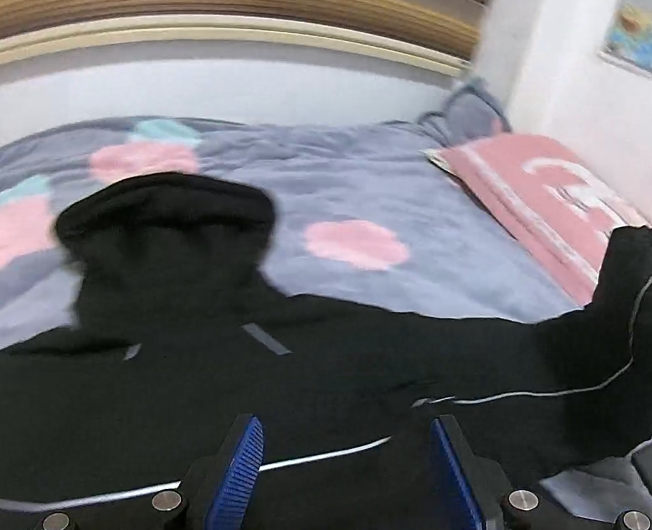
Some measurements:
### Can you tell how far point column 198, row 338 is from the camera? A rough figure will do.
Maybe 14 in.

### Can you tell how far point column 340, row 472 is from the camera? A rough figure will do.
Maybe 11 in.

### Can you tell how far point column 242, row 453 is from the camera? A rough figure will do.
Maybe 4 in.

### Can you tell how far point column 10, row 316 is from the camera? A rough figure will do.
Maybe 14 in.

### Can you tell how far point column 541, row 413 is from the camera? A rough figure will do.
Maybe 13 in.

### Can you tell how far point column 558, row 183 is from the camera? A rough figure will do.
Maybe 28 in.

